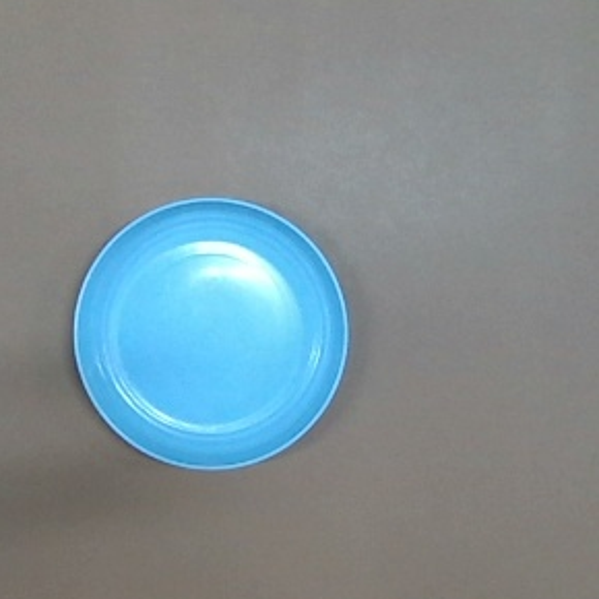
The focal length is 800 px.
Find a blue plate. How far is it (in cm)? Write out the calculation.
Location: (209, 335)
Edges: (73, 334), (348, 334)
Apparent size = 348 - 73 = 275 px
Physical size ≈ 20.0 cm
Distance = focal length * physical size / apparent size = 800 * 20.0 / 275 = 58.2 cm
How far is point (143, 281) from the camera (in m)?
0.592
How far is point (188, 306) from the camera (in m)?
0.595
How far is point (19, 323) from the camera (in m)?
0.601
